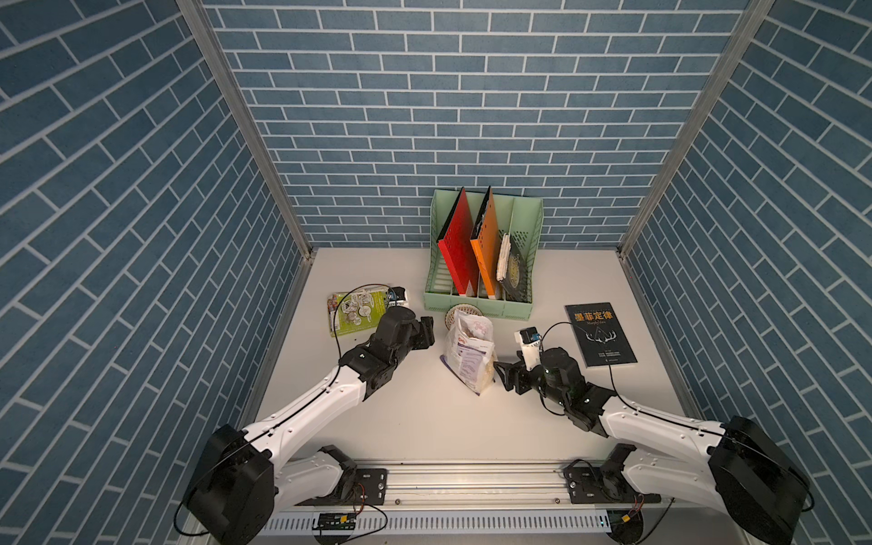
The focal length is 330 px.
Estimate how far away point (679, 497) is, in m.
0.552
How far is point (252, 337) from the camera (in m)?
0.942
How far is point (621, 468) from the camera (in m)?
0.645
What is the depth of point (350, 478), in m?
0.664
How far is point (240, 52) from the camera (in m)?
0.780
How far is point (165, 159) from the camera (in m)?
0.641
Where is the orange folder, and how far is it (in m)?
(487, 247), 0.935 m
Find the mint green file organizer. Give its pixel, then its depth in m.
(522, 215), 1.050 m
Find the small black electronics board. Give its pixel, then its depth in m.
(341, 520), 0.728 m
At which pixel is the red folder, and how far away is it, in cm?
(457, 247), 87.6 cm
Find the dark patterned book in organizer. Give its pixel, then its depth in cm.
(517, 283), 101.6 cm
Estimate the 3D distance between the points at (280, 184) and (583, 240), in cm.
105.6
